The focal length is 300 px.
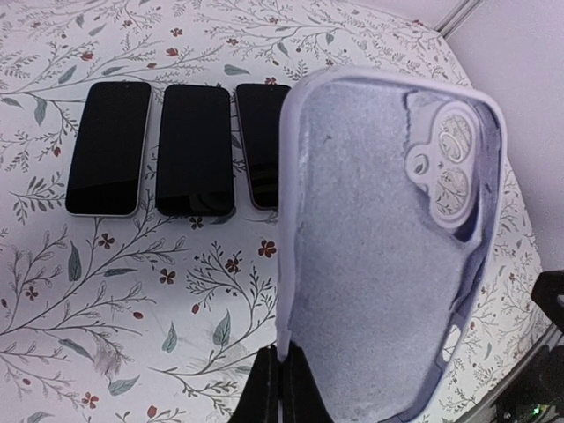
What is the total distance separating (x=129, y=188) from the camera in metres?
0.242

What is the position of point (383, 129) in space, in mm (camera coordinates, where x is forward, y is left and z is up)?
(77, -28, 21)

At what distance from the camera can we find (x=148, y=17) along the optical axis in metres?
0.319

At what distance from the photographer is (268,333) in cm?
24.9

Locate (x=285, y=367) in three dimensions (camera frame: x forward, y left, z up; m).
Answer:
(0.081, -0.002, -0.047)

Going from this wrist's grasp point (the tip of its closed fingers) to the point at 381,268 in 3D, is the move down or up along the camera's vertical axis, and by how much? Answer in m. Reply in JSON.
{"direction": "up", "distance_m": 0.033}

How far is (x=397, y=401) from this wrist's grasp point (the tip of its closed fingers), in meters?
0.068

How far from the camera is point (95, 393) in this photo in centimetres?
18.4

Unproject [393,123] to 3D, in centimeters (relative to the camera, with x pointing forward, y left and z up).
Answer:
(7.7, -3.2, 2.3)

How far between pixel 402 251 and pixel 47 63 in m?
0.401

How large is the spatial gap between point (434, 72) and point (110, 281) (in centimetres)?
60.4

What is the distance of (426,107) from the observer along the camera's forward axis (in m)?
0.077

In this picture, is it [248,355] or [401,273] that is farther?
[248,355]

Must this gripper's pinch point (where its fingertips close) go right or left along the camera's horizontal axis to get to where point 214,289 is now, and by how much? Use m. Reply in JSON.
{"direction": "left", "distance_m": 0.056}

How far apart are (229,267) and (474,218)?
20.9 cm

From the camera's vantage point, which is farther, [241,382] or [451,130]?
[241,382]

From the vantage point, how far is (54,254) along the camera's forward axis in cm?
20.9

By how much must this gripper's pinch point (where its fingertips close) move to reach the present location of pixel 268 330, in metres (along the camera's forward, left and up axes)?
(0.156, 0.010, -0.056)

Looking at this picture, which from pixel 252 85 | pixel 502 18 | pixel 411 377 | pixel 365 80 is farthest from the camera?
pixel 502 18

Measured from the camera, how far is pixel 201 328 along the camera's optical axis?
23.3cm

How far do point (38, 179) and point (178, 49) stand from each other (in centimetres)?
21.7

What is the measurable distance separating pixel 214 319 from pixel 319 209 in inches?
7.76

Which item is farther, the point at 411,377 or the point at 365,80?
the point at 411,377

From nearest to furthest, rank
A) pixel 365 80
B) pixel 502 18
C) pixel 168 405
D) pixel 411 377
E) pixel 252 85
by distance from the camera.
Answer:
pixel 365 80, pixel 411 377, pixel 168 405, pixel 252 85, pixel 502 18

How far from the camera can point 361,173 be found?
79 millimetres

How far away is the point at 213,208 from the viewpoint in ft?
0.861

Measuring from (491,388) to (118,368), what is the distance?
0.469 metres
